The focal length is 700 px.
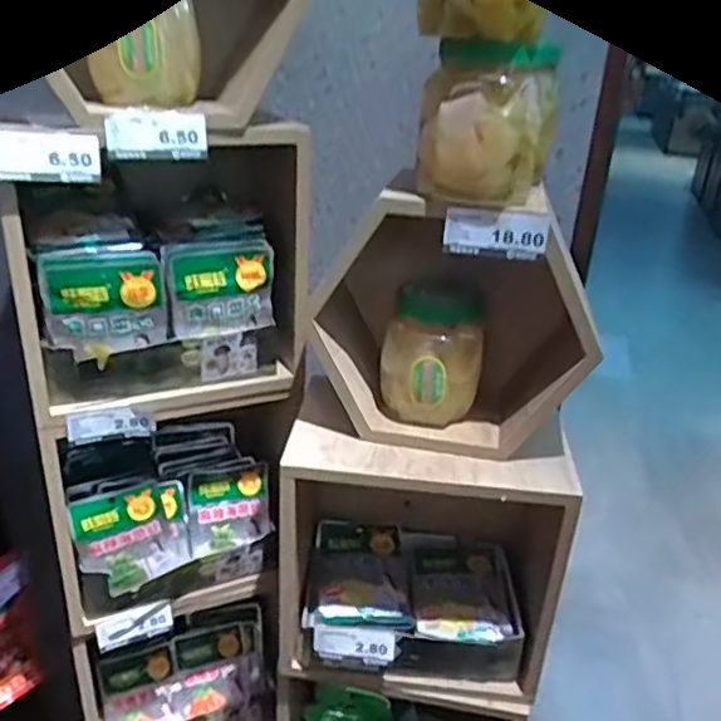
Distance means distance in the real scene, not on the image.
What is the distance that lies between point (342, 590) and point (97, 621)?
0.30m

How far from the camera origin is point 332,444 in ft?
2.38

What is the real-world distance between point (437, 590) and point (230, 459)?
1.121 feet

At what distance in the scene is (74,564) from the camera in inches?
32.18

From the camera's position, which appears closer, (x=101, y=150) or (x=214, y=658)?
(x=101, y=150)

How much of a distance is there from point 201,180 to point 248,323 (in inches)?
8.25

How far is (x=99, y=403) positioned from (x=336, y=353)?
259 mm

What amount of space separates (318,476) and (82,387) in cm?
26.1

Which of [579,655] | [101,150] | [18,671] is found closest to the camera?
[101,150]

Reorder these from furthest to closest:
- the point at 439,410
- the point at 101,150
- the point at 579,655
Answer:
the point at 579,655, the point at 439,410, the point at 101,150

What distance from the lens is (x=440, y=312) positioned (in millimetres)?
753

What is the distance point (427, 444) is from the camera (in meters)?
0.72

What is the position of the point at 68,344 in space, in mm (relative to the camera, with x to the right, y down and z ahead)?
(-293, -16, 703)

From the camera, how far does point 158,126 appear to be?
649 mm

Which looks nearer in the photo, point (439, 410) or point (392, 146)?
point (439, 410)

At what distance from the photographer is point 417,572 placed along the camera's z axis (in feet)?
2.88

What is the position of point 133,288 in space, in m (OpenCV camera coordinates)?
(-0.225, -0.072, 0.695)

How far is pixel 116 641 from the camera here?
87.1 centimetres

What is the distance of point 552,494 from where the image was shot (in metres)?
0.66

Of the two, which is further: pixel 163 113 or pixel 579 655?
pixel 579 655

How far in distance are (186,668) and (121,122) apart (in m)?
0.79

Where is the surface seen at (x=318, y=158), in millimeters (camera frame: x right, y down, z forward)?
(-53, -253, 878)

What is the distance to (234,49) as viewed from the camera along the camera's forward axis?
74.9 cm
